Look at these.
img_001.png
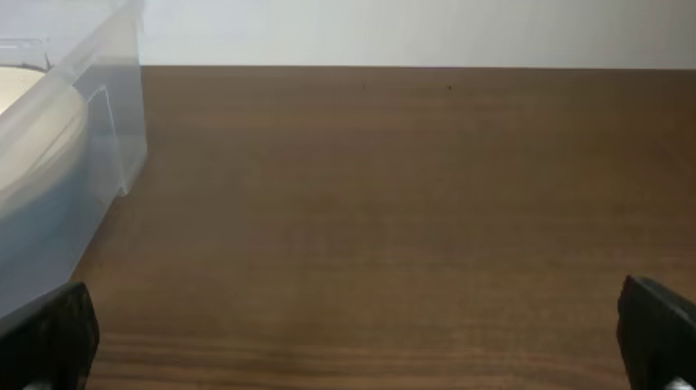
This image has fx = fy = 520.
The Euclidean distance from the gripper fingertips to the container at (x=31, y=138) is 22.5 cm.
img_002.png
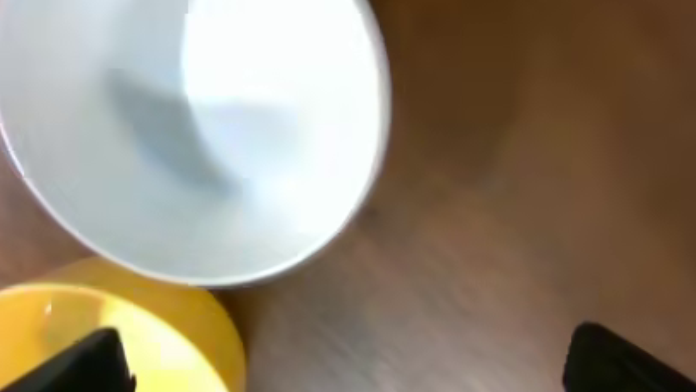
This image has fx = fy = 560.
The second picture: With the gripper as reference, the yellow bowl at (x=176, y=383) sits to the left.
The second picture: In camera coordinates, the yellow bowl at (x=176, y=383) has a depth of 24.7 cm.
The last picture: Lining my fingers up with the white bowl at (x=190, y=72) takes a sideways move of 5.9 cm left.
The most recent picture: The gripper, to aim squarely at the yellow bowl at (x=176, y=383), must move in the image down.
